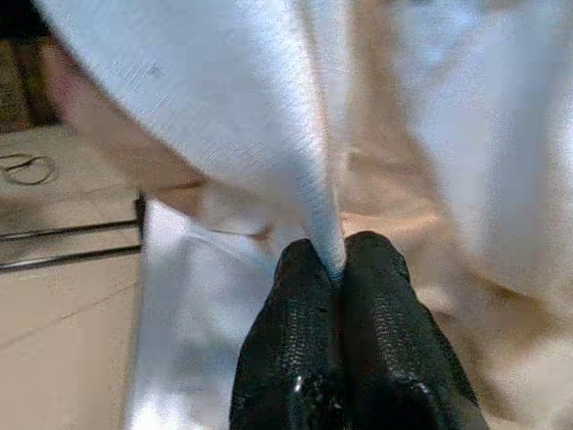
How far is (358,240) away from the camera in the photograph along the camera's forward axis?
0.08 metres

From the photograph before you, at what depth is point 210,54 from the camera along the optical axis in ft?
0.22

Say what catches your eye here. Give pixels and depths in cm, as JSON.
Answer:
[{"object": "shirt", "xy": [239, 112], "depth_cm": 7.2}]

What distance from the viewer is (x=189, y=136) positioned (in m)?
0.08

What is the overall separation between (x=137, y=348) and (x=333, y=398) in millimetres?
143

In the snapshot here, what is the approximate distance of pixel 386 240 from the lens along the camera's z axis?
86mm

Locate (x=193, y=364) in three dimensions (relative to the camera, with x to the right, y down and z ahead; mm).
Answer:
(-40, 65, 171)

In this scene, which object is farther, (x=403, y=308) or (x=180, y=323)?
(x=180, y=323)

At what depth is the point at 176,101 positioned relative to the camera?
0.250 ft

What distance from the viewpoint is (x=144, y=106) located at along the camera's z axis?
7.9 centimetres

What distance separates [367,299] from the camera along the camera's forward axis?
6.8 cm

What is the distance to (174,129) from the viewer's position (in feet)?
0.26

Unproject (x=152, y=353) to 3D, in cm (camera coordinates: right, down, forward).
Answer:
(-5.9, 6.1, 17.4)

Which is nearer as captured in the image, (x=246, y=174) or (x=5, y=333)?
(x=246, y=174)

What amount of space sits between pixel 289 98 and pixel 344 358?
44 millimetres

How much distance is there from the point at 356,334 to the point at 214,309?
145 millimetres

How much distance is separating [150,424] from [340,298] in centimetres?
11.5
